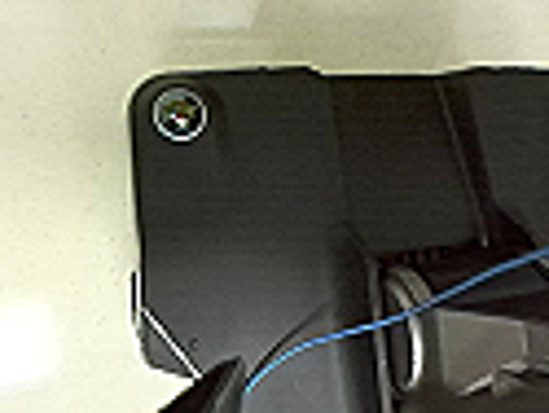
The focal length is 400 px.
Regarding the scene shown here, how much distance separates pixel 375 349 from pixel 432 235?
0.556ft

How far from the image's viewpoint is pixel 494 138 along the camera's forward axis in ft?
1.608

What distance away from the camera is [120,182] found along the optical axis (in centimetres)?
69.1

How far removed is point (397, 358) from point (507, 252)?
18.0 centimetres

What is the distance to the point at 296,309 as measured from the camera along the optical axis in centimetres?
40.5

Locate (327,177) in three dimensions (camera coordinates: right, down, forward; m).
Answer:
(0.059, -0.032, 0.440)

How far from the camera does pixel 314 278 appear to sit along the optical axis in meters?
0.413

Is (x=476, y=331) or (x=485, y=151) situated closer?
(x=476, y=331)

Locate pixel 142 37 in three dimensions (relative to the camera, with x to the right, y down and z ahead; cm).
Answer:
(-22.8, -29.5, 71.3)

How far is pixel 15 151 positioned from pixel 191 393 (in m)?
0.707

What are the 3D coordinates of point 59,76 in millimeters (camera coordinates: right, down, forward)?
(-355, -215, 689)

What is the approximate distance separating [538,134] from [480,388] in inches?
14.32

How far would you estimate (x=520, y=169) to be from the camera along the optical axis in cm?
48.9

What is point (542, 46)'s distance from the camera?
2.877ft

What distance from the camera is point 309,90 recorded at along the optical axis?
45.7cm

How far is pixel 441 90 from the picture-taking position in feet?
1.762

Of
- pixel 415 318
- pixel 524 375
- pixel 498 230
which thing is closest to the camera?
pixel 524 375

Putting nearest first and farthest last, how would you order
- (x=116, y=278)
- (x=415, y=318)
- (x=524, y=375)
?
(x=524, y=375)
(x=415, y=318)
(x=116, y=278)

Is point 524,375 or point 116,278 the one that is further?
point 116,278

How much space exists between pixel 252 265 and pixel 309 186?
4.15 inches

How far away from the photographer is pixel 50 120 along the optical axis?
683mm

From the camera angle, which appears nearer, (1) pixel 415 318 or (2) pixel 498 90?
(1) pixel 415 318

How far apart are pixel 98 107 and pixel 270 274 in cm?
46.9
